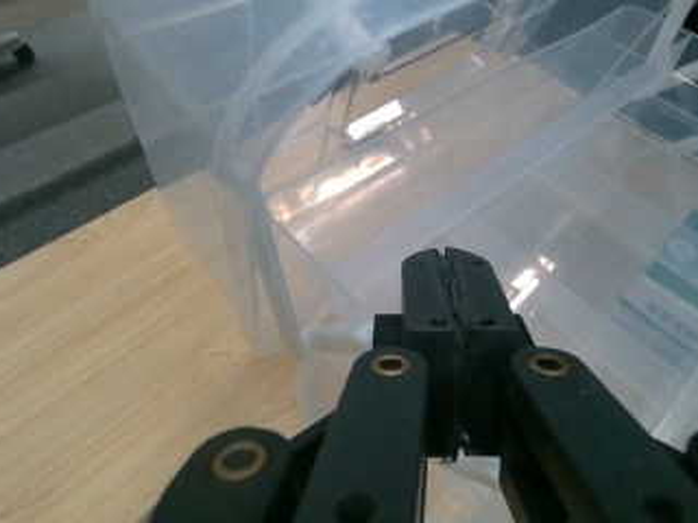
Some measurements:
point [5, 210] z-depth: 126 cm
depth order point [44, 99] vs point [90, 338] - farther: point [44, 99]
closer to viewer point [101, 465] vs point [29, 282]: point [101, 465]
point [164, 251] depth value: 41 cm
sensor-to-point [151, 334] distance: 37 cm
